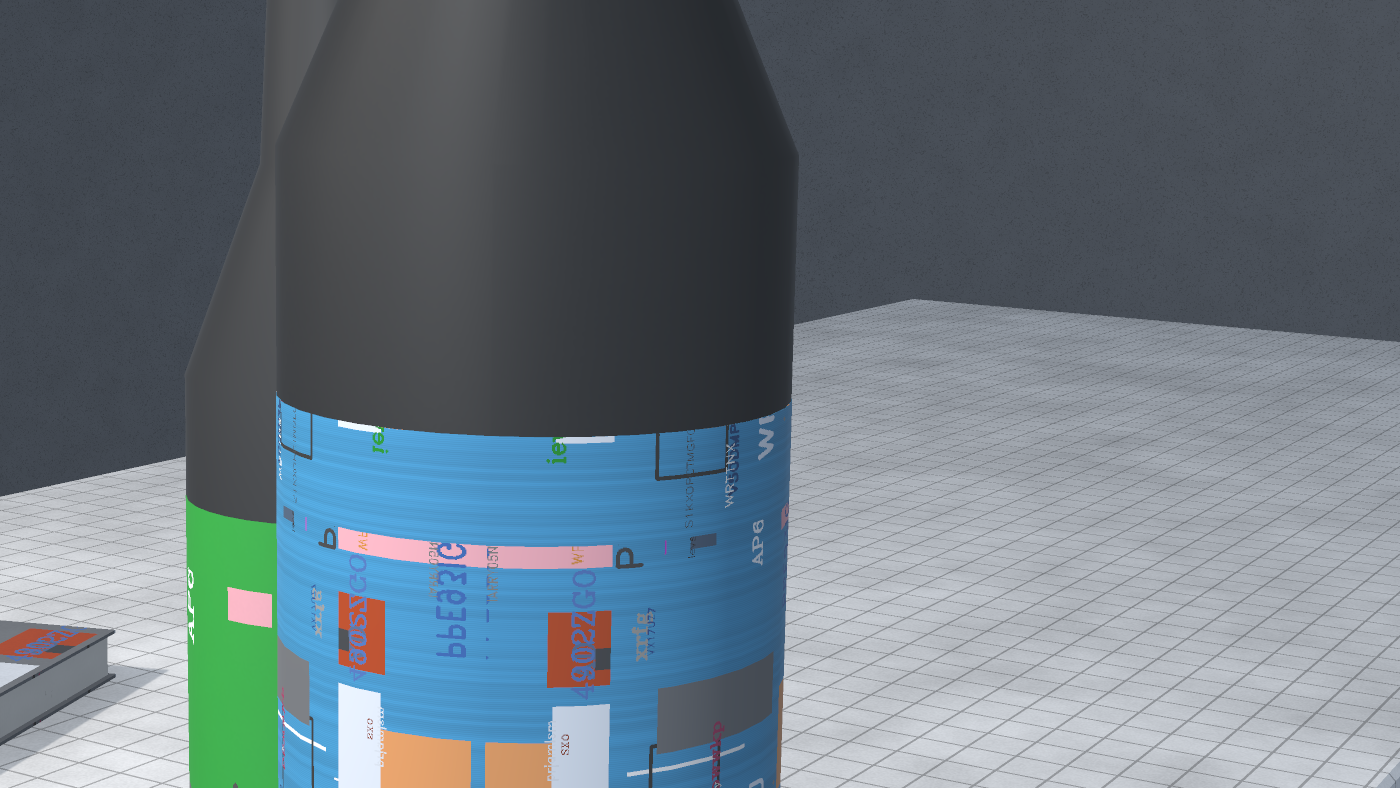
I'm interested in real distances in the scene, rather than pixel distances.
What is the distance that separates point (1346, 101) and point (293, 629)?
3323 millimetres

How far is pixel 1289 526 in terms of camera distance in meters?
0.964

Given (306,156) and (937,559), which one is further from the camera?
(937,559)

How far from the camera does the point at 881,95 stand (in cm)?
369.8

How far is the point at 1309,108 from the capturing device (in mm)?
3464

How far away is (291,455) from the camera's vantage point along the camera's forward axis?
32.0cm

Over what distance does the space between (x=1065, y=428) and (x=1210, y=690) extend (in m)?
0.477

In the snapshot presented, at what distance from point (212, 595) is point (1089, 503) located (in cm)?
64.3

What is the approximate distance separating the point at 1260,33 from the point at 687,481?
10.918 ft

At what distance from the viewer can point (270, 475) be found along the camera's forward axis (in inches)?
15.83

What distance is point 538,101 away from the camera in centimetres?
29.6

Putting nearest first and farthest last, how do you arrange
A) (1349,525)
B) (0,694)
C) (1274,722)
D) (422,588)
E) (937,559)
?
1. (422,588)
2. (0,694)
3. (1274,722)
4. (937,559)
5. (1349,525)

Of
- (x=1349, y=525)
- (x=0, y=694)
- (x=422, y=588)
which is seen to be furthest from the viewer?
(x=1349, y=525)

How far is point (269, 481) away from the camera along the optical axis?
402mm

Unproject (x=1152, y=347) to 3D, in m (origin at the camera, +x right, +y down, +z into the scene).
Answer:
(0.300, -0.031, 1.506)

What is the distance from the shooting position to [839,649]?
2.481ft

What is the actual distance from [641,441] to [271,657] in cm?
13.1

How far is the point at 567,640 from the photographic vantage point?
30.5cm

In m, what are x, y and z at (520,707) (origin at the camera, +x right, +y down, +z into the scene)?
(-0.024, 0.042, 0.306)

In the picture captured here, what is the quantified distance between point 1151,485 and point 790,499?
175 mm

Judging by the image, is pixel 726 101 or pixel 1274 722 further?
pixel 1274 722

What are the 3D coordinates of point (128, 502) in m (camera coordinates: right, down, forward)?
(-0.241, 0.046, 0.956)

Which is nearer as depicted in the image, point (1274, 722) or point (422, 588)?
point (422, 588)
